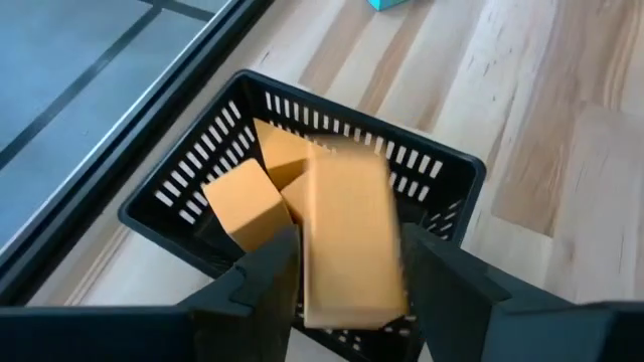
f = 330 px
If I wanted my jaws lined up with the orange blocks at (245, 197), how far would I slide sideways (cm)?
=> 4.8 to the left
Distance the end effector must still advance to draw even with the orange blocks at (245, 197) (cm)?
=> 4.5
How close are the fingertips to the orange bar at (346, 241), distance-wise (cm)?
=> 0.3
